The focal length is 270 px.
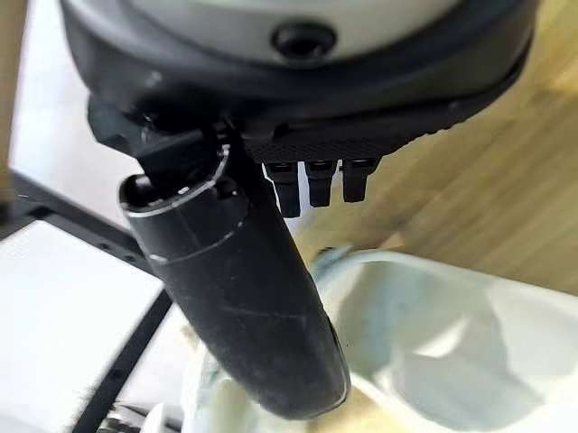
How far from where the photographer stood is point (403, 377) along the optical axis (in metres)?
0.191

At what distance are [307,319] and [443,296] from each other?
0.464 feet

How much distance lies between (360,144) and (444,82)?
0.88 inches

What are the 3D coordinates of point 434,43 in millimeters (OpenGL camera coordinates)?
(23, 28, -43)

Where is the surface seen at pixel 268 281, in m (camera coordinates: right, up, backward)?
(-0.005, -0.014, -0.068)

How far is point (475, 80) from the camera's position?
5.1 cm

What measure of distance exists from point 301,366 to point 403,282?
5.58 inches

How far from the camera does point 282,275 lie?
69 millimetres

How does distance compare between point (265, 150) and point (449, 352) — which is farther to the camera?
point (449, 352)

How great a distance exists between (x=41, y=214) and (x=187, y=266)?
0.380 metres

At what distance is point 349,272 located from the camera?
207mm

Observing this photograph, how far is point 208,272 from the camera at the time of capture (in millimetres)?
61

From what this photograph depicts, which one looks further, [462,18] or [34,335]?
[34,335]

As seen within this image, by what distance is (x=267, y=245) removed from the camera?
6.5 cm

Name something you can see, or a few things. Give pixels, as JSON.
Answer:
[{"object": "slipper", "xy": [433, 333]}]

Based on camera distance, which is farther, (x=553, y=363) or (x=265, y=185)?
(x=553, y=363)

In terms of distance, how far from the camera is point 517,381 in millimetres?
161

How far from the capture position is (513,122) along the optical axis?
18.9 cm
